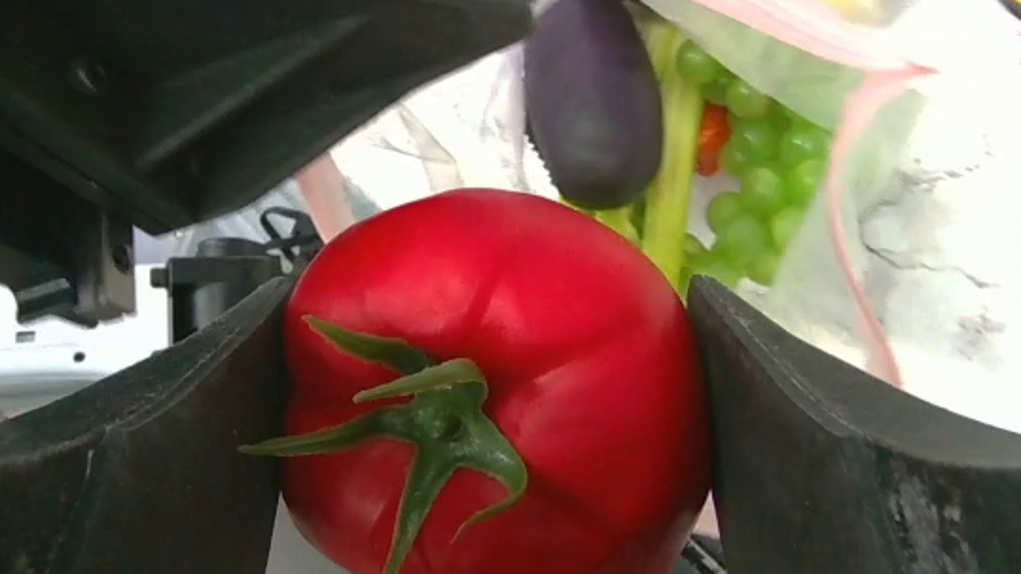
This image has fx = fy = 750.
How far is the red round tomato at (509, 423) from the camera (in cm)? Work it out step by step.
True span ≈ 7.4 cm
Endpoints: (286, 312), (696, 517)
Apparent span = √((696 − 286)² + (517 − 312)²) = 458 px
Distance from the camera = focal length × true span ÷ apparent span = 750 × 7.4 ÷ 458 = 12.1 cm
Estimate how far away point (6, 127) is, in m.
0.109
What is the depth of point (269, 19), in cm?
12.5
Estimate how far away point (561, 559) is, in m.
0.107
